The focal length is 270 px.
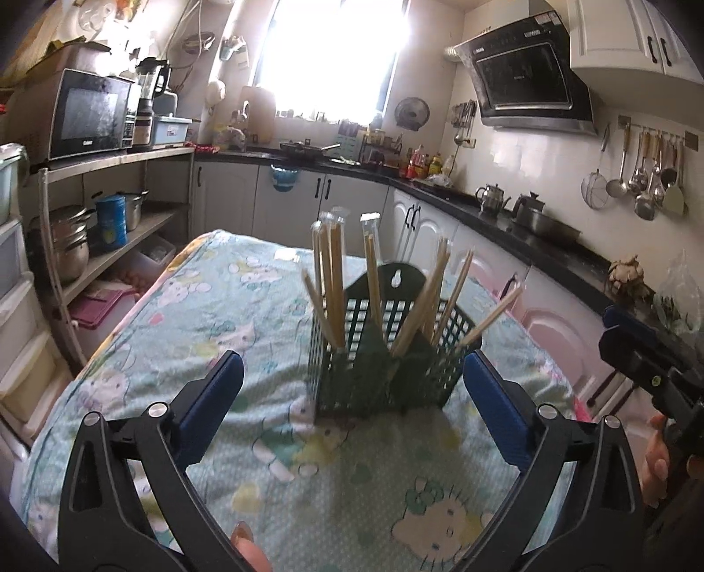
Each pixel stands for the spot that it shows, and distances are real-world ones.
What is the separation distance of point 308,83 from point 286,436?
93.28 inches

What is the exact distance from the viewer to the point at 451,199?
3.794 ft

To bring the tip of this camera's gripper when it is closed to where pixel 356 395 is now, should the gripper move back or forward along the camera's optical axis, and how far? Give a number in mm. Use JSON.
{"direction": "forward", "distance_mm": 132}

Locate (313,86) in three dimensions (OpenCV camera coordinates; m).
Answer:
(-0.316, -1.592, 1.800)

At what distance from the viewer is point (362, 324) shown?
30.6 centimetres

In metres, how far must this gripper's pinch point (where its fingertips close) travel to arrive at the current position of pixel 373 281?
0.155

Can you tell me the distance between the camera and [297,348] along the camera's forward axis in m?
0.365

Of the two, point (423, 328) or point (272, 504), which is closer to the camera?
point (272, 504)

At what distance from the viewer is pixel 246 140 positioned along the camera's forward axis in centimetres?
169.1

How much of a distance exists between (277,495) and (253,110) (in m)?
2.231

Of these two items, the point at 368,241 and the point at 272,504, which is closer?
the point at 272,504

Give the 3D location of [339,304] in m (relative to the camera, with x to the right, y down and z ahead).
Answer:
(-0.012, 0.024, 0.275)

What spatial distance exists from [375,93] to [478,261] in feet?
6.132

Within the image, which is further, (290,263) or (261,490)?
(290,263)

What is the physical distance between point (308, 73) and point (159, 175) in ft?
4.640

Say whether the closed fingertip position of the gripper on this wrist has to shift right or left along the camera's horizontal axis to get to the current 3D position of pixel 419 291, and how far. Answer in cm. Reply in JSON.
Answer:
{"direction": "right", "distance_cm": 7.8}

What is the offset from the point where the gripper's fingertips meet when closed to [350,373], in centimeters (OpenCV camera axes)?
(-0.1, 5.1, 11.2)

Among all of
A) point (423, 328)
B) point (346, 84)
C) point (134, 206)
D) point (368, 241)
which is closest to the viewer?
point (368, 241)

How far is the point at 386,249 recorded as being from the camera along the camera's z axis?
1.663 m

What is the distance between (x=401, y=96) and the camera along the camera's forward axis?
6.079 ft

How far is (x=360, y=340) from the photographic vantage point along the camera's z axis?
29.5 cm

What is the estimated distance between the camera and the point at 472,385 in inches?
3.87

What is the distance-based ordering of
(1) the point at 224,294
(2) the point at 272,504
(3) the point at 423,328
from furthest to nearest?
(1) the point at 224,294 > (3) the point at 423,328 > (2) the point at 272,504

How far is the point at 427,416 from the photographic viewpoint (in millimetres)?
298

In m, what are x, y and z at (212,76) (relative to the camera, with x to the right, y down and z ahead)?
(-0.989, -1.454, 1.331)

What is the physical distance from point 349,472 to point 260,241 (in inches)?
22.76

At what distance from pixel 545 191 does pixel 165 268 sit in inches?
76.04
